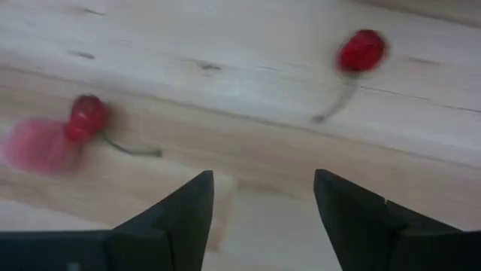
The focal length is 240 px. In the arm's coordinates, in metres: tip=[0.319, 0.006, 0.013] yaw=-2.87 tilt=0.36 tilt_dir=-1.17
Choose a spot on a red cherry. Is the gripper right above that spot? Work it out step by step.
Red cherry: at (363, 51)
Spot straight below the gripper: (262, 170)
Error right in the picture ≈ 0.052 m
Error up in the picture ≈ 0.063 m
Picture right, in the arm's axes = (cos(yaw), sin(yaw)) = (cos(-2.87), sin(-2.87)) = (-0.963, -0.268)
Picture up, in the arm's axes = (-sin(yaw), cos(yaw)) = (0.268, -0.963)
Move = error right · picture right + error up · picture up = 0.052 · (-0.963, -0.268) + 0.063 · (0.268, -0.963) = (-0.033, -0.075) m
Goal = tip + move = (0.319, 0.006) + (-0.033, -0.075) = (0.286, -0.069) m
Length of the move = √((-0.033)² + (-0.075)²) = 0.082 m
Lined up (within 0.02 m)? 0.082 ≥ 0.02, so no
